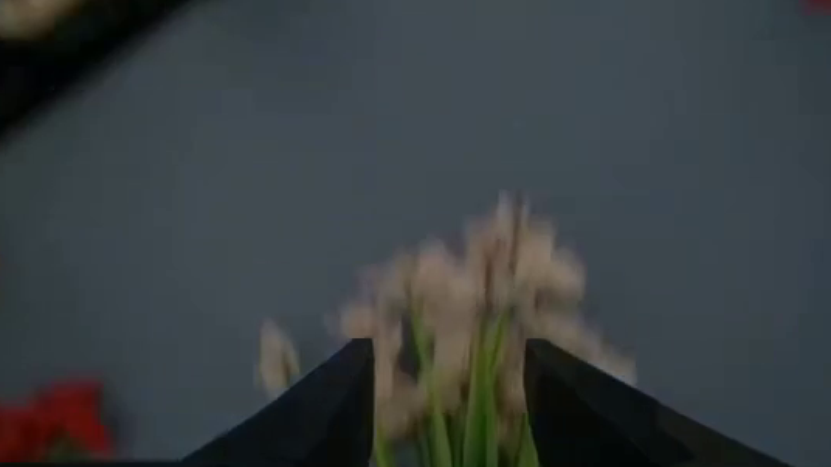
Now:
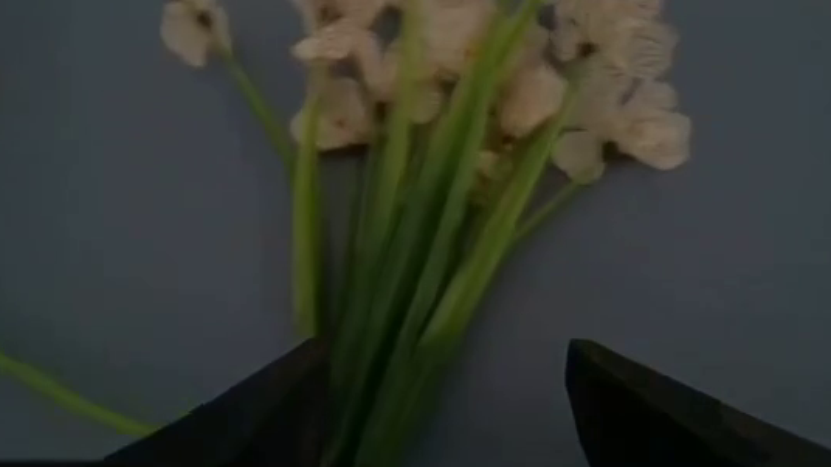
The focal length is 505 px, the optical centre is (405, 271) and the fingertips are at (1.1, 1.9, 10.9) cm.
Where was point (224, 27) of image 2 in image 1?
[295, 362]
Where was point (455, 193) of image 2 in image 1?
[489, 462]
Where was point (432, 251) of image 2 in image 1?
out of view
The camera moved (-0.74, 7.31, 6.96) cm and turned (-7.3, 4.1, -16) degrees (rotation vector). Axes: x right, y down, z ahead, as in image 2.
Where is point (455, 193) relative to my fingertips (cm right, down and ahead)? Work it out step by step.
In image 1: (489, 462)
Lens distortion: small
Corrected for the turn = (489, 462) rotated by (7.3, -4.1, 16) degrees = (406, 401)
Disparity in y = 401 - 193 = 208 px
Pixels from centre = 401 - 271 = 130 px
Depth = (focal length · move down - pixels from centre · move ahead) / disparity = (505 · 7.31 - 130 · 6.96) / 208 = (3691.55 - 904.8) / 208 = 2786.75 / 208 = 13.4 cm
Right of the camera = (x - centre x) · depth / focal length = (455 - 405) · 13.4 / 505 = 1.3 cm
Down from the camera = (y - centre y) · depth / focal length = (193 - 271) · 13.4 / 505 = -2.1 cm
From the fingertips = (right, down, depth) - fingertips = (1.3, -2.1, 13.4) - (1.1, 1.9, 10.9) = (0.2, -4.0, 2.5) cm
If I closed now, would that point be between the fingertips? no
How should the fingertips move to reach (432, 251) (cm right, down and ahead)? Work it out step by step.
In image 1: out of view, so can't triangulate
Depth ≈ 13.7 cm
Right of the camera = (x - centre x) · depth / focal length = (432 - 405) · 13.7 / 505 = 0.7 cm
Down from the camera = (y - centre y) · depth / focal length = (251 - 271) · 13.7 / 505 = -0.5 cm
From the fingertips = (right, down, depth) - fingertips = (0.7, -0.5, 13.7) - (1.1, 1.9, 10.9) = (-0.4, -2.4, 2.8) cm
If I closed now, would that point be between the fingertips? no
